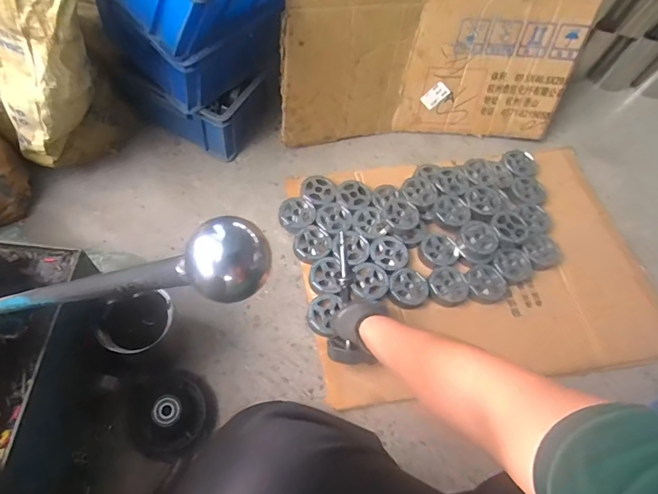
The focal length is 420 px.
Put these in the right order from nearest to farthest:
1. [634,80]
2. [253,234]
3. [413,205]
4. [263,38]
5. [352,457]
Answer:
[253,234]
[352,457]
[263,38]
[413,205]
[634,80]

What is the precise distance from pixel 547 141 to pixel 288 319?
839mm

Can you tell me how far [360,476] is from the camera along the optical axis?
314 mm

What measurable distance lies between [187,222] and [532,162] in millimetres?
846

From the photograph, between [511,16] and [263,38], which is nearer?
[263,38]

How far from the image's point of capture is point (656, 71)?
1.26 meters

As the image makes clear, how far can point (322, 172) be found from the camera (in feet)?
3.31

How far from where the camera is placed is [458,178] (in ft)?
3.25

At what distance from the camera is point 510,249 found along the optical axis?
0.93 m

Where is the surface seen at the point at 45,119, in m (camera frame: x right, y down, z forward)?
(-0.491, -0.221, 0.675)

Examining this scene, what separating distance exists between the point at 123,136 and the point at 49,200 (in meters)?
0.23

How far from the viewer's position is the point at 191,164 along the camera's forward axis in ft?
3.21

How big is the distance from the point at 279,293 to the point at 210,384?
218 millimetres

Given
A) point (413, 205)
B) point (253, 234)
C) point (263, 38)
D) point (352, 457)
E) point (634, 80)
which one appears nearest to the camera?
point (253, 234)

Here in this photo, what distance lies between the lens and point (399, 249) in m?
0.90

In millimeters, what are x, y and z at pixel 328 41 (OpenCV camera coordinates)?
(-4, -431, 880)

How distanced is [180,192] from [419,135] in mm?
618

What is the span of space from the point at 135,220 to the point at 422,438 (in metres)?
0.72

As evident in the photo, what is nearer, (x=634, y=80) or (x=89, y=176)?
(x=89, y=176)

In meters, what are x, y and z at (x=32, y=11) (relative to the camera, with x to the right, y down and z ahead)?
(-0.386, -0.306, 0.506)

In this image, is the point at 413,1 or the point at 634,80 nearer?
the point at 413,1

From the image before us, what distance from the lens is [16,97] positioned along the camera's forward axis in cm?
65.0

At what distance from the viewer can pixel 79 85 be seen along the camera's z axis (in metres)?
0.67
